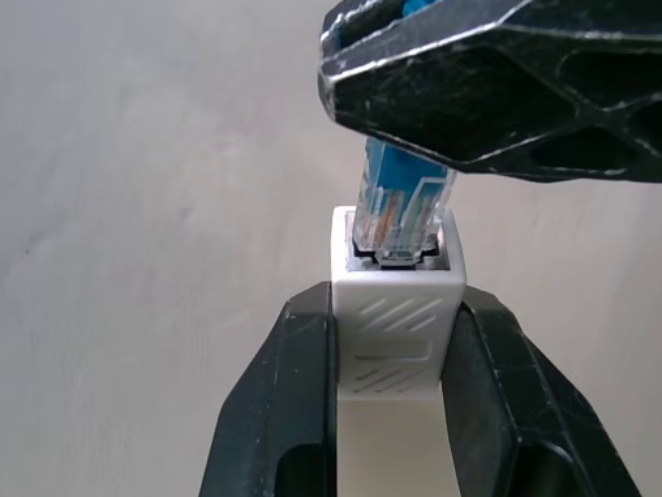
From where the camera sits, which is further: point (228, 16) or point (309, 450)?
point (228, 16)

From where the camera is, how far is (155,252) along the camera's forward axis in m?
0.102

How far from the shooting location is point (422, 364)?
0.293 feet

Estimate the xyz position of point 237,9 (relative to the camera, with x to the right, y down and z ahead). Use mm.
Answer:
(-21, -53, 116)

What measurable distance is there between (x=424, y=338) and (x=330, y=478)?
0.032m

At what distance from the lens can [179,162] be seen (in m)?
0.106

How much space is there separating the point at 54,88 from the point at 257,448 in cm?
8.2

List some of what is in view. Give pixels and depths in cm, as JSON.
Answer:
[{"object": "white coupler", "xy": [398, 299], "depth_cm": 8.1}]

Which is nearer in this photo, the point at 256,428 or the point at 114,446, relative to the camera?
the point at 256,428

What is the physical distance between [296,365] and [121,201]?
5.5cm

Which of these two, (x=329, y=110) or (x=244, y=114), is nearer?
(x=329, y=110)

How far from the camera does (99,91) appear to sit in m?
0.104

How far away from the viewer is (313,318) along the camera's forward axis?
79 millimetres

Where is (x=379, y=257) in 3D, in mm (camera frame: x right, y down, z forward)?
(8, 1, 80)

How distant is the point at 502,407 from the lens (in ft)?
0.204

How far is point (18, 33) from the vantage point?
0.329 feet

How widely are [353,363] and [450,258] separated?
0.025m

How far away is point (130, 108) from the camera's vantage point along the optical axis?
105 millimetres
